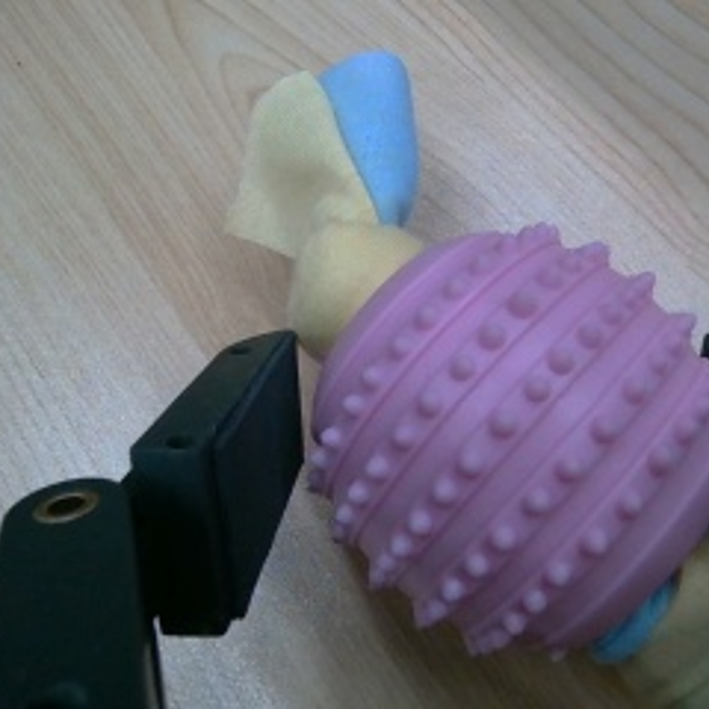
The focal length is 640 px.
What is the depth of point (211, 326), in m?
0.132
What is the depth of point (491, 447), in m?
0.065
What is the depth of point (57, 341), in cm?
13.2
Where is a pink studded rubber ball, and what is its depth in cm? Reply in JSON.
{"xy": [518, 465], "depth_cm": 6.5}
